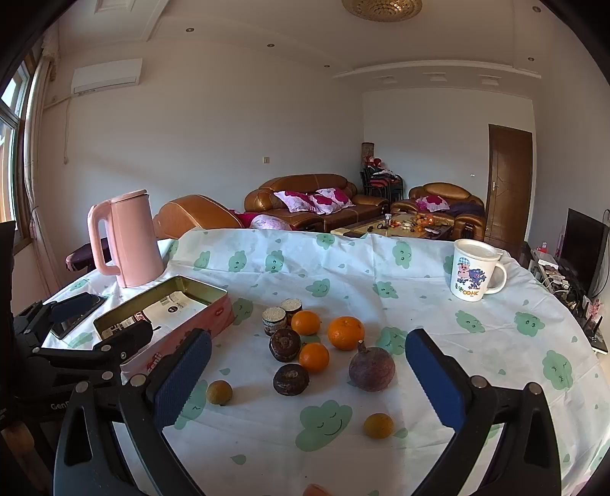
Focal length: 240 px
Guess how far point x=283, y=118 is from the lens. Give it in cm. 292.0 centimetres
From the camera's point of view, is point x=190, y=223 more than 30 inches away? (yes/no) yes
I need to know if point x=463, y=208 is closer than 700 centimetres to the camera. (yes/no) yes
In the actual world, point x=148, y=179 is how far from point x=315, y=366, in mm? 2552 millimetres
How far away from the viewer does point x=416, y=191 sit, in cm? 365.9 centimetres
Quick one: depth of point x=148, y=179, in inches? 75.2 inches
